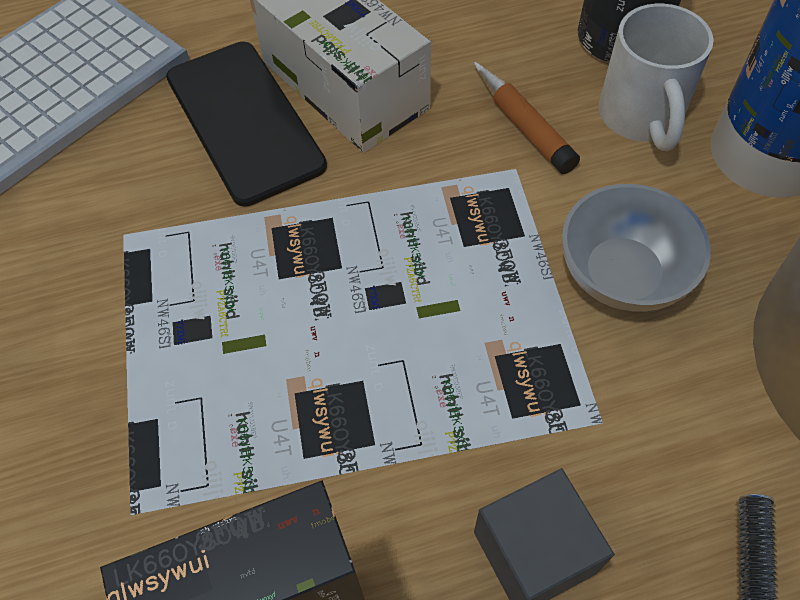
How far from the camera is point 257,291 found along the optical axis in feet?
1.85

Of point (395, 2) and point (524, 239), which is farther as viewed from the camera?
point (395, 2)

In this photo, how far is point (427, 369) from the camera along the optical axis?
0.53 metres

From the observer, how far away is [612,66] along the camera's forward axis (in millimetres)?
598

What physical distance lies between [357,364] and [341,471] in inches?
2.89

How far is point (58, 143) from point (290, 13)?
206 millimetres

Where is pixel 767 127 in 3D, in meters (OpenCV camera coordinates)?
(0.250, -0.118, 0.549)

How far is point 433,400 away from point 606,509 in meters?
0.12

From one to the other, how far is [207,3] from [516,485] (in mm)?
500

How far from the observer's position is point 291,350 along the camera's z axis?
21.29 inches

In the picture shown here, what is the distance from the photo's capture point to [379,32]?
59.0 centimetres

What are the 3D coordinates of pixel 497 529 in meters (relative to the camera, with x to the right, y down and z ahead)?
(0.052, 0.122, 0.427)

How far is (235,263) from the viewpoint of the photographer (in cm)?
57.7

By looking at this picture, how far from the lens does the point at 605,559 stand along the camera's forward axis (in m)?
0.42

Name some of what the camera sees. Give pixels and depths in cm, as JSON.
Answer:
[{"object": "box", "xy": [348, 62], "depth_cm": 57.6}, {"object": "phone", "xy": [246, 123], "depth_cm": 63.2}]

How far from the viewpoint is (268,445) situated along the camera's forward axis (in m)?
0.51

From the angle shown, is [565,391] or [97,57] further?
[97,57]

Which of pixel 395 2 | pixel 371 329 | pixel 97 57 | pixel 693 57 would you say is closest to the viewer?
pixel 371 329
